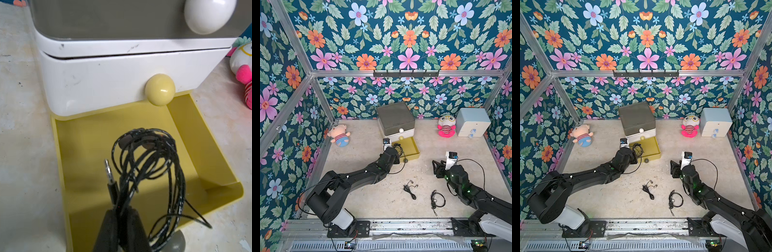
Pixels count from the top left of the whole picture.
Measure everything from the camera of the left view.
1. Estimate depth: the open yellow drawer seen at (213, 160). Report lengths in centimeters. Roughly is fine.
22 centimeters
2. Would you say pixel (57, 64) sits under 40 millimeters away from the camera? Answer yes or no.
No
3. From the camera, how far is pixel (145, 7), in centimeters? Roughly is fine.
10 centimeters
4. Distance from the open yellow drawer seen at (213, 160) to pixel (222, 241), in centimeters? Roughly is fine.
10 centimeters
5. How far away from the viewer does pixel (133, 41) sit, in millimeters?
121 millimeters
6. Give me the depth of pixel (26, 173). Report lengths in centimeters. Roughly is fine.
19 centimeters
